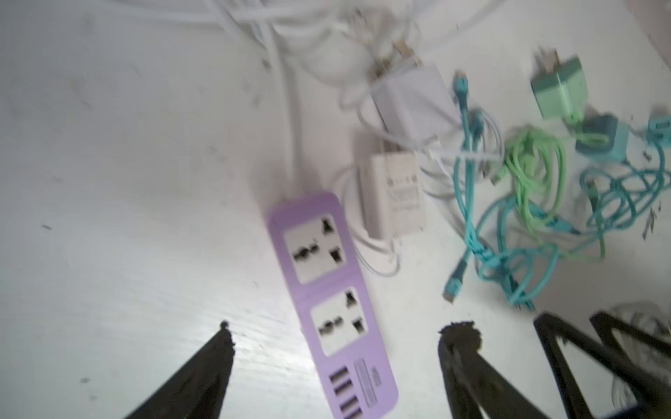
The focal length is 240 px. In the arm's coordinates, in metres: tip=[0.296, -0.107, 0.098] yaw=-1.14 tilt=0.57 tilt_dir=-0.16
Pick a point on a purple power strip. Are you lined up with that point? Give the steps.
Purple power strip: at (330, 301)
Going straight down, the gripper lands at: (300, 290)
Gap right in the picture ≈ 0.020 m
Gap up in the picture ≈ -0.009 m
Picture right, in the arm's axes = (cos(yaw), sin(yaw)) = (cos(-1.14), sin(-1.14)) = (0.418, -0.909)
Picture up, in the arm's axes = (-sin(yaw), cos(yaw)) = (0.909, 0.418)
Move = gap right × picture right + gap up × picture up = 0.020 × (0.418, -0.909) + (-0.009) × (0.909, 0.418) = (0.000, -0.022) m
Target = tip + move = (0.296, -0.107) + (0.000, -0.022) = (0.296, -0.129) m
Distance to move = √(0.000² + (-0.022)²) = 0.022 m
Lined up (within 0.02 m)? 0.022 ≥ 0.02, so no
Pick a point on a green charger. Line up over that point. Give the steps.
Green charger: at (559, 89)
Going straight down, the gripper lands at: (300, 290)
Gap right in the picture ≈ 0.266 m
Gap up in the picture ≈ 0.158 m
Picture right, in the arm's axes = (cos(yaw), sin(yaw)) = (cos(-1.14), sin(-1.14)) = (0.418, -0.909)
Picture up, in the arm's axes = (-sin(yaw), cos(yaw)) = (0.909, 0.418)
Move = gap right × picture right + gap up × picture up = 0.266 × (0.418, -0.909) + 0.158 × (0.909, 0.418) = (0.255, -0.176) m
Target = tip + move = (0.296, -0.107) + (0.255, -0.176) = (0.551, -0.283) m
Distance to move = √(0.255² + (-0.176)²) = 0.310 m
Lined up before moving (within 0.02 m)? 0.310 ≥ 0.02, so no
